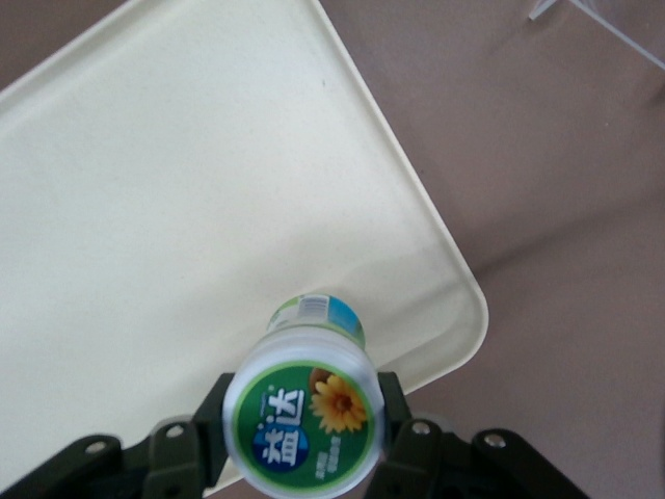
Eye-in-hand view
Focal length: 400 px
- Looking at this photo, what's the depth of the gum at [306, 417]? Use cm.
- 13.1 cm
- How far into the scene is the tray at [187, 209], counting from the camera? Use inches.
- 9.3 in
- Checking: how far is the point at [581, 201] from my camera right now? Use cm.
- 22.8 cm
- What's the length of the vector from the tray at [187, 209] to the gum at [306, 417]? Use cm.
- 15.4 cm
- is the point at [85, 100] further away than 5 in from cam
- yes
